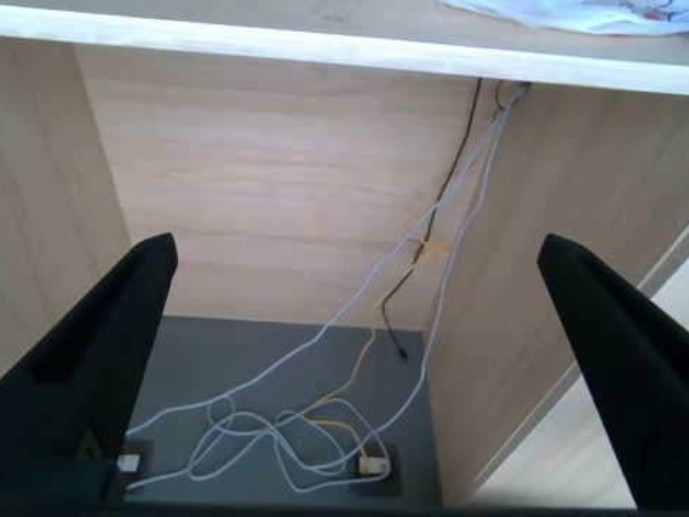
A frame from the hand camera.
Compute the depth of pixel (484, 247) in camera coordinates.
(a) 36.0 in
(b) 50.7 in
(a)
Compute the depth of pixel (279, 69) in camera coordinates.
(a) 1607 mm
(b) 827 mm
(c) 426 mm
(b)
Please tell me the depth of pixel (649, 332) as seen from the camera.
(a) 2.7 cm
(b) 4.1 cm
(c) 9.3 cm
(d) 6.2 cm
(c)
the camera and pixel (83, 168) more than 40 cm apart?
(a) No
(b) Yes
(b)
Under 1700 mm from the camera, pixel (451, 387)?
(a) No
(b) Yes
(b)
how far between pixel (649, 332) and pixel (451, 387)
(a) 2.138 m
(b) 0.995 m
(b)
